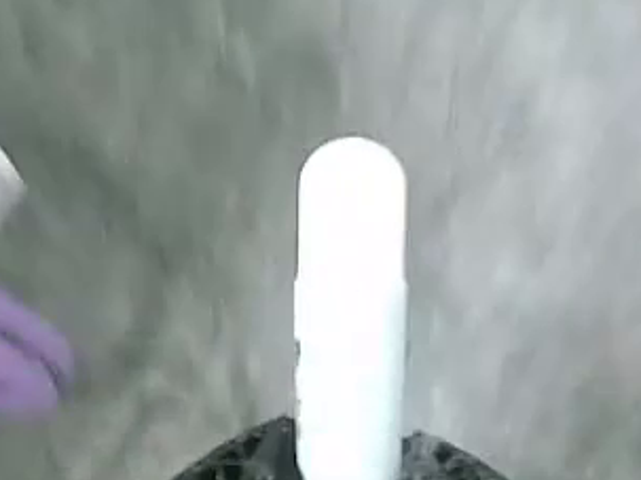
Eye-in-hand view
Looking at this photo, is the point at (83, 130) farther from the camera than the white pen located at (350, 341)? Yes
